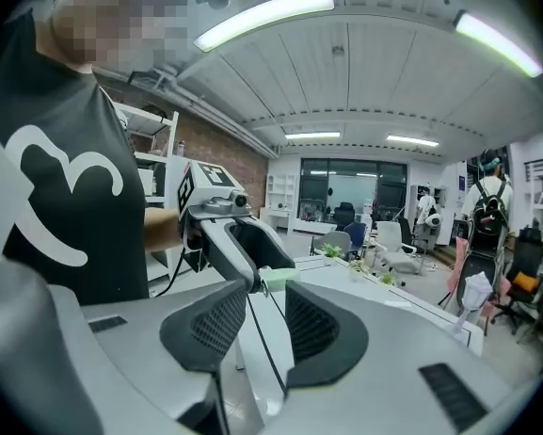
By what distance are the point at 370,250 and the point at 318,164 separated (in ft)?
10.186

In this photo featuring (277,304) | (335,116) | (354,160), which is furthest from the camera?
(354,160)

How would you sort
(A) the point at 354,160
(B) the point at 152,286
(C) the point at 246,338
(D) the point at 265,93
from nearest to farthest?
(C) the point at 246,338 < (B) the point at 152,286 < (D) the point at 265,93 < (A) the point at 354,160

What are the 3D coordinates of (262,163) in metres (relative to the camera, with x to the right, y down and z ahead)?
(-0.304, -1.789, 4.473)

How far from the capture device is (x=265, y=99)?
215.0 centimetres

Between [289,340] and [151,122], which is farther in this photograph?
[151,122]

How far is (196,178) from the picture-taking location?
0.158 meters

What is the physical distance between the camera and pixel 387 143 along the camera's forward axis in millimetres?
3081

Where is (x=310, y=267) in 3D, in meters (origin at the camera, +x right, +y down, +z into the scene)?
(0.186, 0.242, 0.654)

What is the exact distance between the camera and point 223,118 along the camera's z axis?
2223 millimetres

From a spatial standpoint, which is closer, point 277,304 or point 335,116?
point 277,304

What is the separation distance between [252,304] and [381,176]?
4.932m

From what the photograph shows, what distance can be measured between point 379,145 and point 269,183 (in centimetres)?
368.0

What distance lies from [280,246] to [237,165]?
3610mm

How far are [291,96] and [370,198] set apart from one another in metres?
3.541

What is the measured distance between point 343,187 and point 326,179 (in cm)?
61.4

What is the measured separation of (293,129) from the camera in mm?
3275

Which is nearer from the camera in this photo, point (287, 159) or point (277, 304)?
point (277, 304)

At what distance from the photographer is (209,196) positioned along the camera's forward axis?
0.572ft

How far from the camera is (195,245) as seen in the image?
176 mm

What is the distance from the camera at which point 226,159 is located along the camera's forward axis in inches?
119.30

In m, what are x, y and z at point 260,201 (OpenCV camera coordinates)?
(-0.373, -0.547, 4.658)

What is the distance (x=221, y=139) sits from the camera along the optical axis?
2.789 meters
